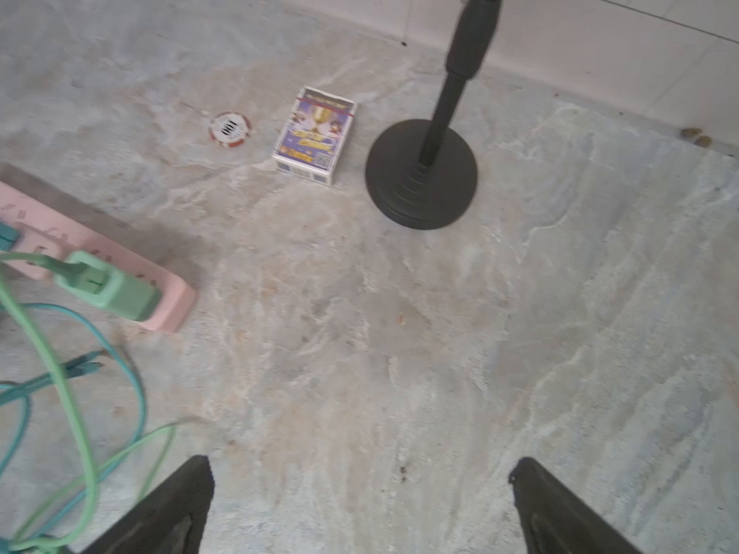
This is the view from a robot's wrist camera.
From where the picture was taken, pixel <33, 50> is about 0.346 meters away.
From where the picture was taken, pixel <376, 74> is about 0.383 meters away.
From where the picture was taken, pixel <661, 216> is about 0.355 meters away.
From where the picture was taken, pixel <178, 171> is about 0.314 meters away.
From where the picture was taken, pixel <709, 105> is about 0.388 meters away.
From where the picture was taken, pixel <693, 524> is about 0.254 meters away.
